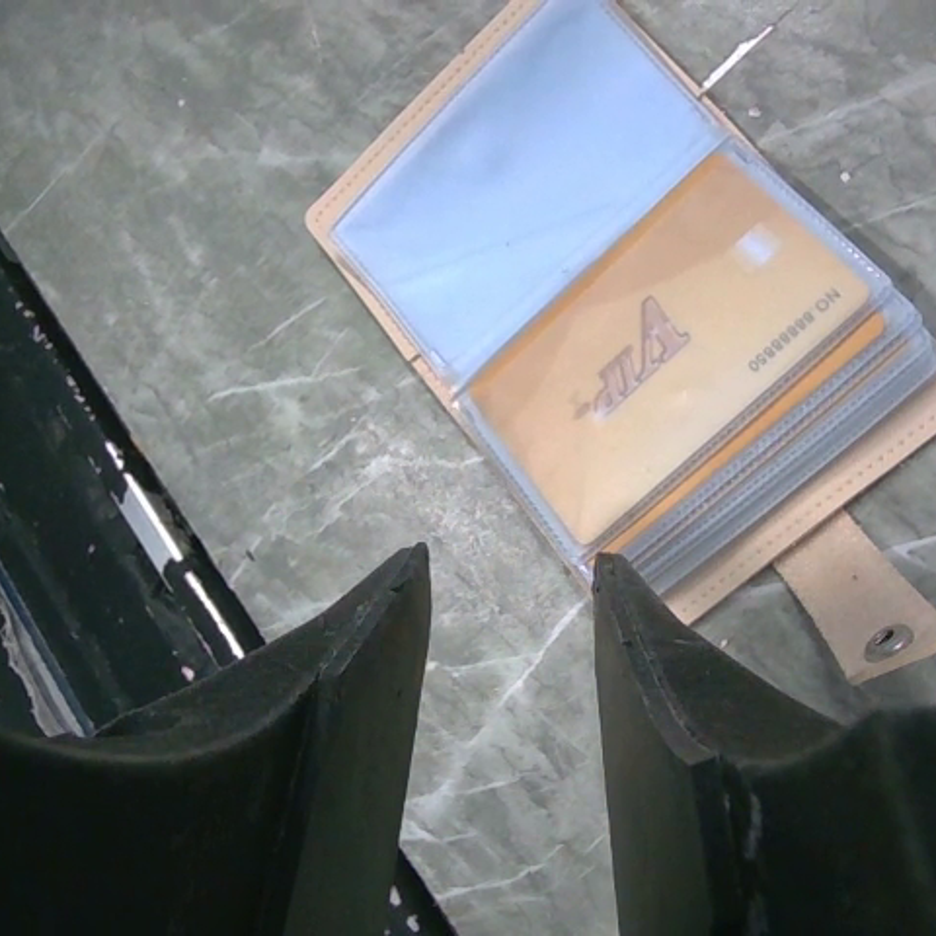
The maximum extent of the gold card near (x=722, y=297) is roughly 8.6 centimeters.
